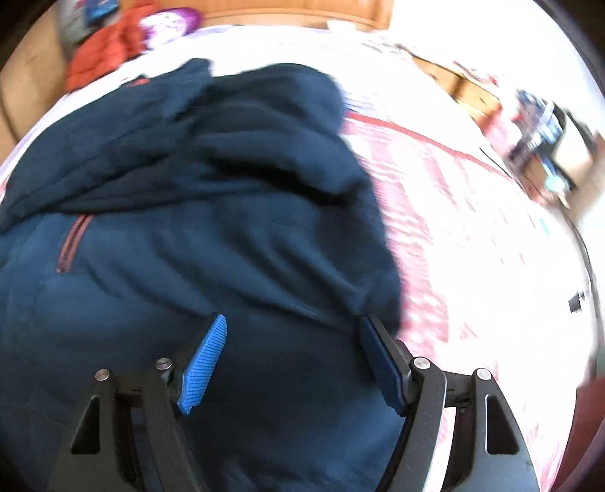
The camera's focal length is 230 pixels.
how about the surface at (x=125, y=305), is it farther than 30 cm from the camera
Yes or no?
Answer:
No
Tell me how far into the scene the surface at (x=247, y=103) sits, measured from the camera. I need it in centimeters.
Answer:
Approximately 13.8 cm
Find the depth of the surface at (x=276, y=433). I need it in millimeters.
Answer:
Approximately 88 mm
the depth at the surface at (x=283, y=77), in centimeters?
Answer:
Approximately 14.9 cm
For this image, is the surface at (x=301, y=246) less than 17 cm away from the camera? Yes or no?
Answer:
Yes
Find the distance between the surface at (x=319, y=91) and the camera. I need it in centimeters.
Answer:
Approximately 15.3 cm
